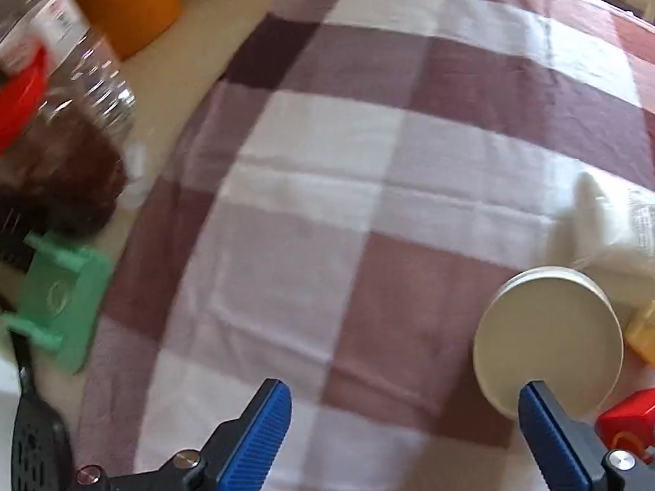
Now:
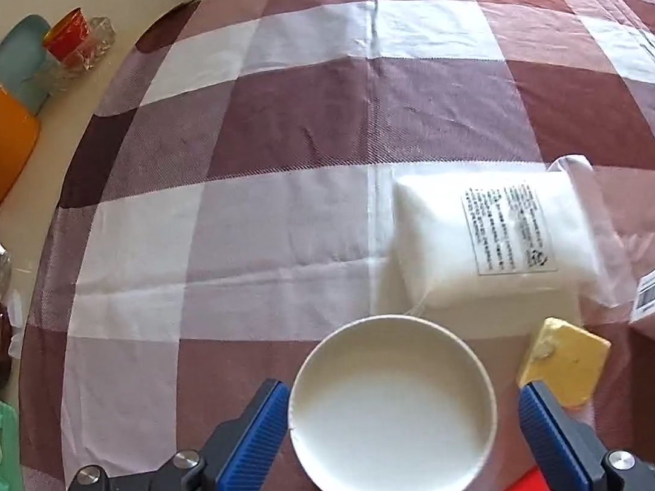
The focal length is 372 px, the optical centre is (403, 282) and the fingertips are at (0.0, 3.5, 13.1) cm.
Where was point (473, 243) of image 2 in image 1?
[631, 229]
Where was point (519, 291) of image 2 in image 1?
[639, 273]
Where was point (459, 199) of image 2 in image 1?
[625, 197]
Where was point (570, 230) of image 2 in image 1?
out of view
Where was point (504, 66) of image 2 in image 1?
[640, 112]
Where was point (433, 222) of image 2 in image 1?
[610, 206]
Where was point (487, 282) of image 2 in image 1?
[632, 258]
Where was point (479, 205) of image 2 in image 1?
[634, 205]
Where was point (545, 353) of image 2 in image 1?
[653, 323]
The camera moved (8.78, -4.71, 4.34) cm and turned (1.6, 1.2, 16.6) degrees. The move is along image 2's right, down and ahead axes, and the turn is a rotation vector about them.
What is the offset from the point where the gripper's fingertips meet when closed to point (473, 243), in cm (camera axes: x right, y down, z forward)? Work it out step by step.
In image 1: (631, 229)
Lens distortion: too large to triangulate
Depth ≈ 15.0 cm
Right of the camera = (x - centre x) × depth / focal length = (473 - 403) × 15.0 / 372 = 2.8 cm
Down from the camera = (y - centre y) × depth / focal length = (243 - 282) × 15.0 / 372 = -1.6 cm
Offset = (right, down, depth) - fingertips = (2.8, -1.6, 15.0) - (0.0, 3.5, 13.1) = (2.8, -5.1, 1.9) cm
Between the fingers? no
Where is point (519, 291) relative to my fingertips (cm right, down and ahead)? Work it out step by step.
In image 1: (639, 273)
Lens distortion: too large to triangulate
Depth ≈ 15.5 cm
Right of the camera ≈ 5.0 cm
Down from the camera ≈ 0.4 cm
Offset = (right, down, depth) - fingertips = (5.0, 0.4, 15.5) - (0.0, 3.5, 13.1) = (5.0, -3.1, 2.4) cm
Between the fingers? no
